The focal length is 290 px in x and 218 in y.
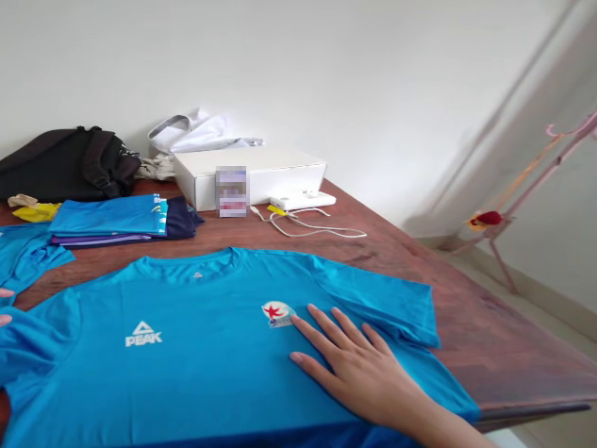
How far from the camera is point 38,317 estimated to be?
0.34m

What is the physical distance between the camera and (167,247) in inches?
21.32

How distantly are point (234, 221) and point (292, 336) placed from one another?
13.61 inches

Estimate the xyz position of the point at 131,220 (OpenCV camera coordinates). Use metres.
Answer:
(-0.329, -0.006, 0.525)

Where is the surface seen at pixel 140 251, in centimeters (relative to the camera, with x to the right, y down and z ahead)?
(-30.1, 7.5, 51.5)

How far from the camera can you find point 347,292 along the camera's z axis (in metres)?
0.53

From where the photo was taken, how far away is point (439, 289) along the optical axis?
0.60m

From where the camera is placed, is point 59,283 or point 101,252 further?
point 101,252

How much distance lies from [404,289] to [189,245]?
14.85 inches

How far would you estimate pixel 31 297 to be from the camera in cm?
36.7

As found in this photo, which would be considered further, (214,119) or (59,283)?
(214,119)

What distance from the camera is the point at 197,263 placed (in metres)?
0.52

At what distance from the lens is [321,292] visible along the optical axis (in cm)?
52.0

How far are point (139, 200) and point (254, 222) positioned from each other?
28.0 centimetres

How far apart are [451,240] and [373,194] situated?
83.5cm

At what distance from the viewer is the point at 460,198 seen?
5.682ft

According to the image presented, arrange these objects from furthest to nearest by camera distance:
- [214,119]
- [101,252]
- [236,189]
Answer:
[214,119]
[236,189]
[101,252]

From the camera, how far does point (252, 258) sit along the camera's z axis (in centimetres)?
56.3

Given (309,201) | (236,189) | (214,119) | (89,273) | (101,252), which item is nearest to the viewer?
(89,273)

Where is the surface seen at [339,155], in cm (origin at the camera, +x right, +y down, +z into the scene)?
(14.9, -37.1, 132.5)

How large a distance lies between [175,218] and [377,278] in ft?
1.36

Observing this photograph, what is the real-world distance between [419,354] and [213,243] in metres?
0.37

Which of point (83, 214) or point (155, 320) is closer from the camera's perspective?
point (155, 320)
